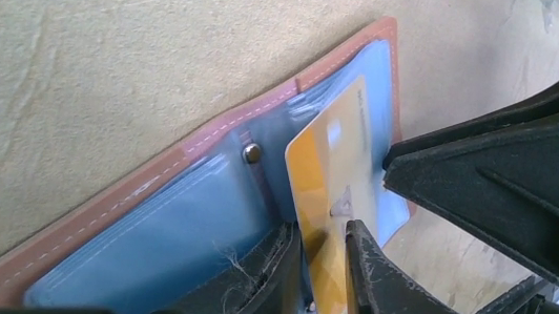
distance from fingertips to the thin credit card seen at (328, 150) - 0.026m
